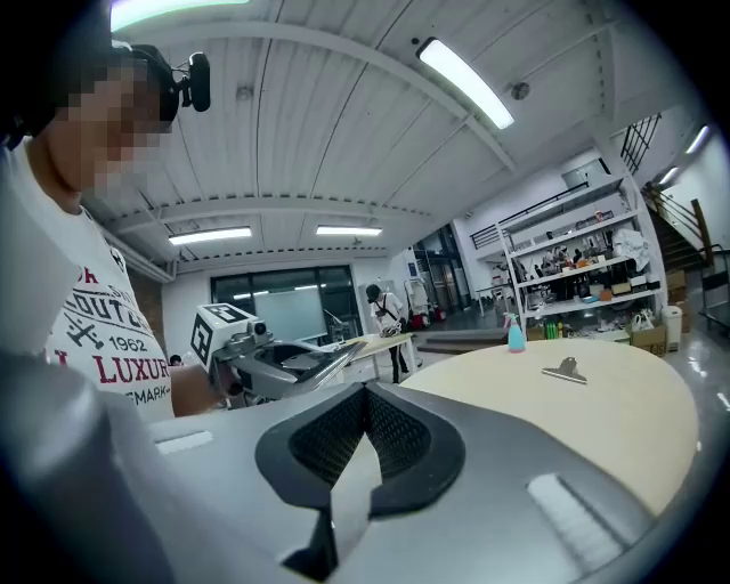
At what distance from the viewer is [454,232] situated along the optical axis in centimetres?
627.5

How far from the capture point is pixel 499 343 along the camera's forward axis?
2300 mm

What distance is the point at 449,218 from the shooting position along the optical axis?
320.6 cm

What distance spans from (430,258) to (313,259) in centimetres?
378.6

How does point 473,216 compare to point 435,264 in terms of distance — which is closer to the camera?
point 435,264

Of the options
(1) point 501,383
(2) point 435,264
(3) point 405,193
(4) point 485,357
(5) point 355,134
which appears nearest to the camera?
(1) point 501,383

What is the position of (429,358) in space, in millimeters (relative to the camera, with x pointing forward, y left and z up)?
(3045, -1200, -1272)

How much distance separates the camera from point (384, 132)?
144.2 centimetres

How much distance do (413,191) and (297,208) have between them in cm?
185.1

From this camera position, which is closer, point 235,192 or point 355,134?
point 355,134

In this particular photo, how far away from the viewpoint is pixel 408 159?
186.6cm

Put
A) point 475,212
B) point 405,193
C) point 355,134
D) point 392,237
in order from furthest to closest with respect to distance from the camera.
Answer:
point 475,212 → point 392,237 → point 405,193 → point 355,134

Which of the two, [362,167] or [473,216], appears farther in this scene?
[473,216]

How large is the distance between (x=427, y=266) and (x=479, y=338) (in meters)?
3.13

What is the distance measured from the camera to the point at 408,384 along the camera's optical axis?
705 millimetres

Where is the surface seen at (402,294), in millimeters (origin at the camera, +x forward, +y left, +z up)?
(4976, -1050, -89)

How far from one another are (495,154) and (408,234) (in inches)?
101.24

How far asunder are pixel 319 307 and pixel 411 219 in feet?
9.61

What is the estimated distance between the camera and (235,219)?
7.191 ft

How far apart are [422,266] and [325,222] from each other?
3496 millimetres

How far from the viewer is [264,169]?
5.073 ft

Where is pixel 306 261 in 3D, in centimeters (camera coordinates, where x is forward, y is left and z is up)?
(412.2, 149.2, 74.9)

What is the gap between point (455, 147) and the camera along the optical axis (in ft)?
5.49
